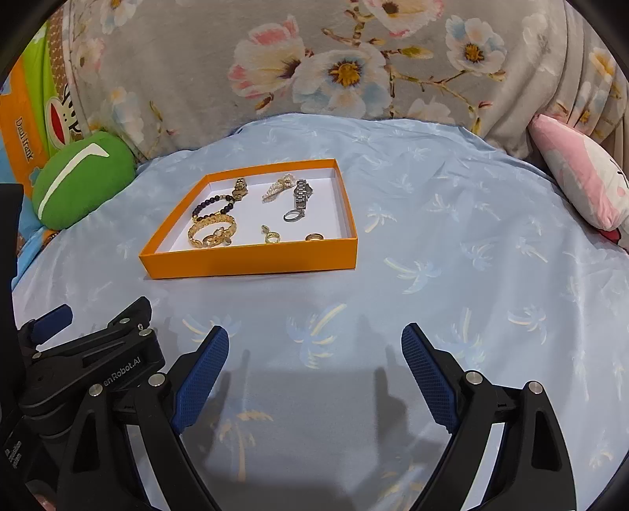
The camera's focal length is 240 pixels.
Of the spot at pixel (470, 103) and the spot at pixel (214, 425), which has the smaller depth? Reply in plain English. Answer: Of the spot at pixel (214, 425) and the spot at pixel (470, 103), the one nearer the lens is the spot at pixel (214, 425).
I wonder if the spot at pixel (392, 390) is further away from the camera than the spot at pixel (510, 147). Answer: Nope.
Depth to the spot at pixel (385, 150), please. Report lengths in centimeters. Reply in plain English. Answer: The picture puts the spot at pixel (385, 150) at a depth of 39.8 cm.
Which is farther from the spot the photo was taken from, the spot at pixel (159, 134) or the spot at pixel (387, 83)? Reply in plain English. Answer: Of the spot at pixel (159, 134) and the spot at pixel (387, 83), the one with the larger depth is the spot at pixel (159, 134).
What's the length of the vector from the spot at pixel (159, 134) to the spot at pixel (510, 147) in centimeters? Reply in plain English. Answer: Measured in 3D, the distance from the spot at pixel (159, 134) to the spot at pixel (510, 147) is 92.3 cm.
